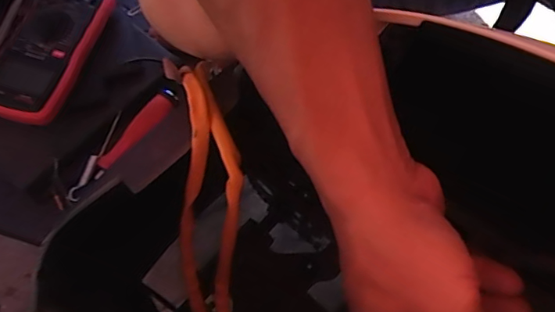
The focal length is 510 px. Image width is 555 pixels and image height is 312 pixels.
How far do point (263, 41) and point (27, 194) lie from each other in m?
0.41

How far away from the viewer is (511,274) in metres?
0.27

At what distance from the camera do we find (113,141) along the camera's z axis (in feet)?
1.85

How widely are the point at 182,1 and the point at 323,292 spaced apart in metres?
0.37

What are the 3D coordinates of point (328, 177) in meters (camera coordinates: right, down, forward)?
(0.023, 0.010, 0.228)

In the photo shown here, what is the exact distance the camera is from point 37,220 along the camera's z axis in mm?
532

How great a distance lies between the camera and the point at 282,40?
22.2 centimetres

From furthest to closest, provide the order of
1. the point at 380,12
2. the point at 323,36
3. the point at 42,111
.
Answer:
the point at 42,111 > the point at 380,12 > the point at 323,36

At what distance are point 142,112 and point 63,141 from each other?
8.6 centimetres

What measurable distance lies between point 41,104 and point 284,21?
1.287ft

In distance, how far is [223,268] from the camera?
0.34 metres

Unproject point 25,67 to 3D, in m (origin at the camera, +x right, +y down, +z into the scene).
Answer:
(-0.258, -0.091, 0.531)

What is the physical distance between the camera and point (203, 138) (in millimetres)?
298

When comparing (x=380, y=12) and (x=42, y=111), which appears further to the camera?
(x=42, y=111)

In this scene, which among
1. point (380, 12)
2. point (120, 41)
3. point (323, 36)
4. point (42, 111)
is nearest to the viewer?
point (323, 36)

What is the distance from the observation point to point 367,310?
0.24m

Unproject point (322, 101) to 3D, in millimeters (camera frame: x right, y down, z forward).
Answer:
(20, -24, 224)

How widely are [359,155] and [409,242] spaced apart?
0.144 feet

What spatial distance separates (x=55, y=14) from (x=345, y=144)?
1.486 feet

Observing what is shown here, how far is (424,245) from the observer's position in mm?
223

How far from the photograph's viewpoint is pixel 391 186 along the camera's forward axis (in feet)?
0.75

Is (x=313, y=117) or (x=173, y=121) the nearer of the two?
(x=313, y=117)

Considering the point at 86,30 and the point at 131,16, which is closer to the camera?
the point at 86,30
